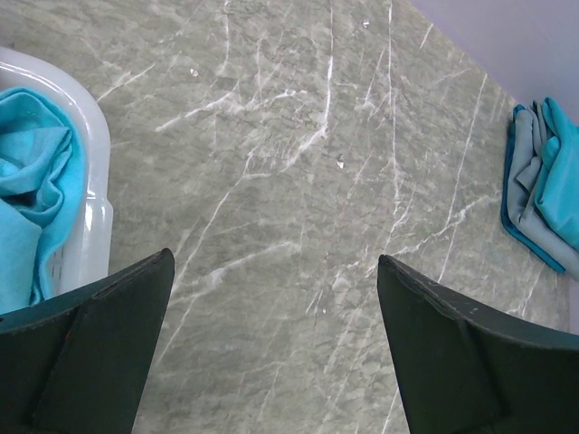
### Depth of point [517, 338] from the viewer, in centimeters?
6.3 centimeters

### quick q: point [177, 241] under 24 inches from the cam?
Yes

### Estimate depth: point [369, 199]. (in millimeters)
410 millimeters

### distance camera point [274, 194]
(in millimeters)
342 millimeters

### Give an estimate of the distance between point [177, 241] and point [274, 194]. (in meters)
0.103 meters

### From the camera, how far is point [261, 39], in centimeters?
35.5 centimeters

